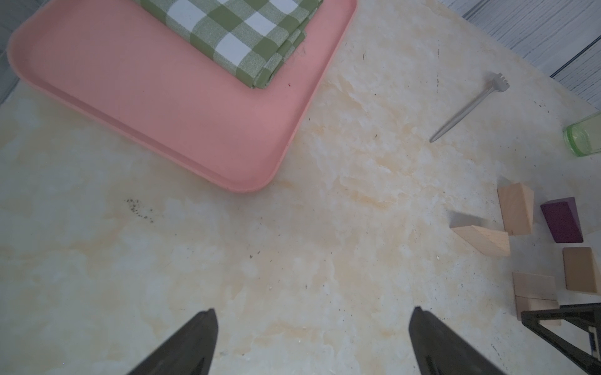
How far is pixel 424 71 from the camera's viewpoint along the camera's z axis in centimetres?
30.3

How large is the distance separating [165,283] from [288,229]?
0.108 metres

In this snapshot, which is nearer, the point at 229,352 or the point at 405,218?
the point at 229,352

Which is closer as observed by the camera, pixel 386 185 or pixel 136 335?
pixel 136 335

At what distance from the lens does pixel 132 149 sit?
177 mm

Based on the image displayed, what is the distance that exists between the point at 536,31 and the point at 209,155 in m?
0.633

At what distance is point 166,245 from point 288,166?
12.4 centimetres

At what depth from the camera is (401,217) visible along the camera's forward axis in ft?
0.799

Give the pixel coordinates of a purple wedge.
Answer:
(561, 221)

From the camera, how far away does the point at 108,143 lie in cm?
17.3

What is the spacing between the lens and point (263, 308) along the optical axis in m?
0.184

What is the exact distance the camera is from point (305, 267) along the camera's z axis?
0.662ft

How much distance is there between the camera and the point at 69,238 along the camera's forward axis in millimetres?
155

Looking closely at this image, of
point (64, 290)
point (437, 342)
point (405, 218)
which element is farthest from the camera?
point (405, 218)

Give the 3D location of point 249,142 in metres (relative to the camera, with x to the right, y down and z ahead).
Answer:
(-0.054, -0.047, 0.206)

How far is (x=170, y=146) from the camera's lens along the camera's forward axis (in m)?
0.185

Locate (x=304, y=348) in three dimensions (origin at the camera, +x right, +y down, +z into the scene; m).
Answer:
(0.000, 0.131, 0.188)

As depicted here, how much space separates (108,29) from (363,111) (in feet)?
0.854
